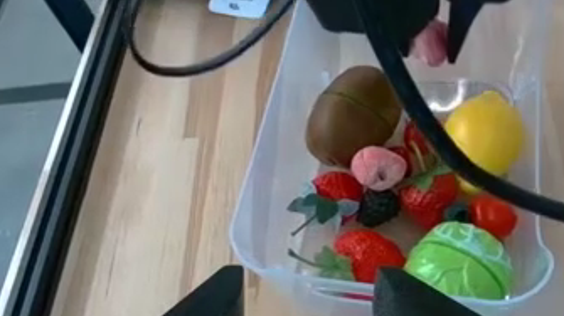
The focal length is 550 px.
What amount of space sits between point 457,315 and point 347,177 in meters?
0.241

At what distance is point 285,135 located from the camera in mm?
377

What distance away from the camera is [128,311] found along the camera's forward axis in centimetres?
33.1

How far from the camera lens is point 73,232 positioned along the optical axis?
1.227 feet

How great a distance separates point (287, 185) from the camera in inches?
13.94

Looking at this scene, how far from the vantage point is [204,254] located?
1.120 ft

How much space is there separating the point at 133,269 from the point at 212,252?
54 millimetres

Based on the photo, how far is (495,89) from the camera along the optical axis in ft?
1.183

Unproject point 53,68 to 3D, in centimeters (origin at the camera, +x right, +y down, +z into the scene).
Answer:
(-79.9, -31.2, 190.6)

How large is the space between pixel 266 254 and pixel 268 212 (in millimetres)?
29

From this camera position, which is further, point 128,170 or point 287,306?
point 128,170

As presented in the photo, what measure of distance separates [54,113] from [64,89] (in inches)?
3.88

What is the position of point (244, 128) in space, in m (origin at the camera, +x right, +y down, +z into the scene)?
(-0.027, -0.020, 0.393)

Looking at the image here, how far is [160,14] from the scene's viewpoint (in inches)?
19.18

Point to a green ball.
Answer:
(463, 261)

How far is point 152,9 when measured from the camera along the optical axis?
495 millimetres

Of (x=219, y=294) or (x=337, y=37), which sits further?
(x=337, y=37)
